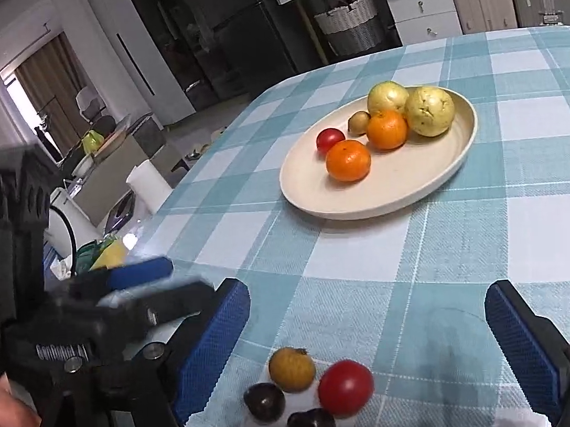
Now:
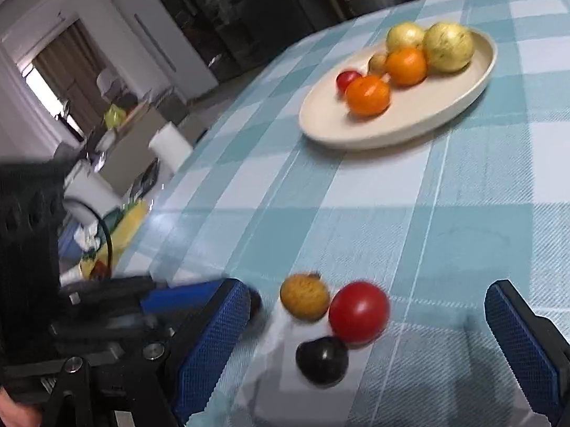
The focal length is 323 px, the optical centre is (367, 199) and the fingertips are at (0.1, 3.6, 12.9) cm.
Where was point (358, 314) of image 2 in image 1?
[344, 390]
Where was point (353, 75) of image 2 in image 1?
[333, 135]
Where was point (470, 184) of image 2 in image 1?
[448, 261]
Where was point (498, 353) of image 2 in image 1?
[471, 424]
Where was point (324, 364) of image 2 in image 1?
out of view
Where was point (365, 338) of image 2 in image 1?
[350, 411]
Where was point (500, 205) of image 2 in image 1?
[476, 283]
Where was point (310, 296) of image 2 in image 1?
[298, 373]
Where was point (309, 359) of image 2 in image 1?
out of view
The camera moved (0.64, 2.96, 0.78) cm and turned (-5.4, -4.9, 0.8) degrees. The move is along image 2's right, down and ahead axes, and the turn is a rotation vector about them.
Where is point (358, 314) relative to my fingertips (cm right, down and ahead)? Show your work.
Match in image 1: (344, 390)
Lens distortion: too large to triangulate
Estimated depth ≈ 13.7 cm
Right of the camera ≈ -0.4 cm
Down from the camera ≈ 5.1 cm
From the fingertips = (right, down, depth) - fingertips = (-0.4, 5.1, 13.7) - (0.1, 3.6, 12.9) = (-0.5, 1.5, 0.8) cm
Would the fingertips close on that exact spot? maybe
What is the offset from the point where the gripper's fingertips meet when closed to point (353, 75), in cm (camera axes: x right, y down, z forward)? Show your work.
Match in image 1: (333, 135)
Lens distortion: too large to triangulate
Estimated depth ≈ 30.2 cm
Right of the camera ≈ -1.4 cm
Down from the camera ≈ -12.2 cm
From the fingertips = (right, down, depth) - fingertips = (-1.4, -12.2, 30.2) - (0.1, 3.6, 12.9) = (-1.5, -15.8, 17.3) cm
Would the fingertips close on that exact spot? no
